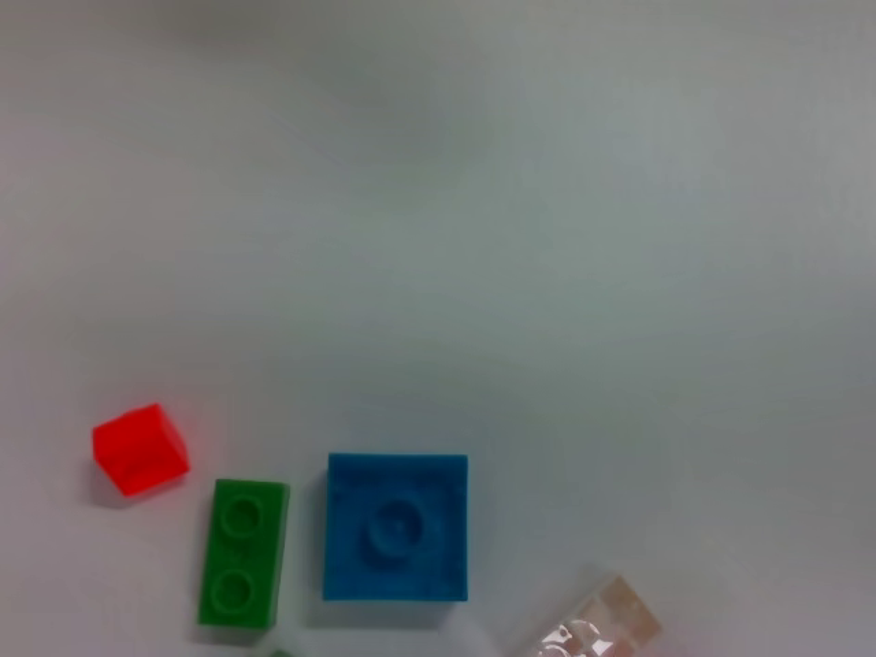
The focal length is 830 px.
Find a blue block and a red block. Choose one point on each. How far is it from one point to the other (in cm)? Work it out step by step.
Blue block: at (397, 516), depth ≈ 18.8 cm
Red block: at (141, 452), depth ≈ 18.5 cm
Gap in the image plane ≈ 5.8 cm
Depth gap = 18.8 − 18.5 = 0.3 cm
Straight-line distance = √(gap in the image plane² + depth gap²) = √(5.8² + 0.3²) = 5.8 cm
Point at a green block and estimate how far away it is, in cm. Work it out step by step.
Pixel: (248, 526)
Edge pixels: (235, 626), (253, 482)
Span in pixels = √((253 − 235)² + (626 − 482)²) = 145 px
Real span ≈ 3.0 cm
Depth = focal length × real span / span in pixels = 830 × 3.0 / 145 = 17.2 cm
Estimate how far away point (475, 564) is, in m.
0.195
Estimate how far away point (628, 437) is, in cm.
20.2
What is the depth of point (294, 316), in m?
0.206
